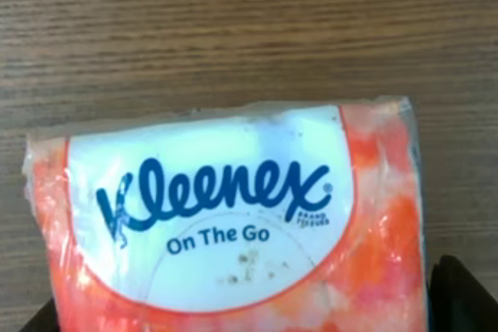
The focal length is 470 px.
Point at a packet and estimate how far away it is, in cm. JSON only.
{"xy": [228, 218], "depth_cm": 6.5}
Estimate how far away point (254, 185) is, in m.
0.065
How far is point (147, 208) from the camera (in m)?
0.065
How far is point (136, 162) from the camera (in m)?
0.065
